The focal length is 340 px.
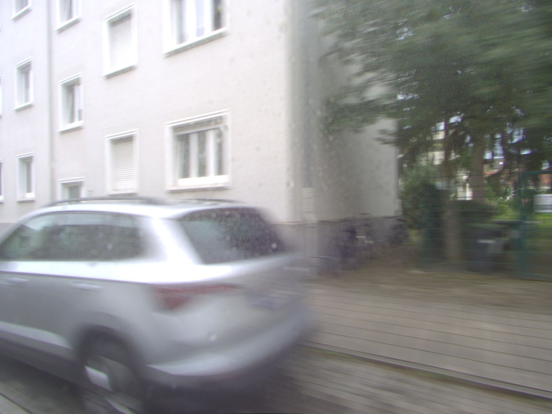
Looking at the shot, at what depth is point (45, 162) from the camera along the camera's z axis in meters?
10.8

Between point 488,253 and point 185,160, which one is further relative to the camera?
point 185,160

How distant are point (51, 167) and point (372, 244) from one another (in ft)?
33.7

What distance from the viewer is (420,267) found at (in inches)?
303

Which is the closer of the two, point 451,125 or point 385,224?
point 451,125

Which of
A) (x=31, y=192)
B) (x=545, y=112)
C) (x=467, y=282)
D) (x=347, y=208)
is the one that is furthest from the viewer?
(x=31, y=192)

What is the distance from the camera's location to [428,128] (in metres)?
9.16

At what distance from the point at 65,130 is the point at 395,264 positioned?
10.4m

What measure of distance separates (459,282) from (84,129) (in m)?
10.4

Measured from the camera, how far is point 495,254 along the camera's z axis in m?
6.55

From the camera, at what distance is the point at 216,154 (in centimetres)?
752

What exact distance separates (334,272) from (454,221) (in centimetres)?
282

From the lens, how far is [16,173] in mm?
11872

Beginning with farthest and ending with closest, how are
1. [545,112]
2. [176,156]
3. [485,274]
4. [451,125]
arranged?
1. [176,156]
2. [451,125]
3. [485,274]
4. [545,112]

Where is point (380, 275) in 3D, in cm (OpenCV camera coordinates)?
(216, 137, 710)

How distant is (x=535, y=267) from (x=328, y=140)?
5218mm

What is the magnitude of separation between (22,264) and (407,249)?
1103 centimetres

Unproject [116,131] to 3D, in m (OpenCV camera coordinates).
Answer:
(-4.29, -1.95, 8.97)

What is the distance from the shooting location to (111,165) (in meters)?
9.18

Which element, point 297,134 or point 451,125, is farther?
point 451,125

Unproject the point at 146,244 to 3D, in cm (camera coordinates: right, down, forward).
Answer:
(-83, 23, 214)

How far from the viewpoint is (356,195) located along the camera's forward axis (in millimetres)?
9954

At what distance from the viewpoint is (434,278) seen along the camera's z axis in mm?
6510
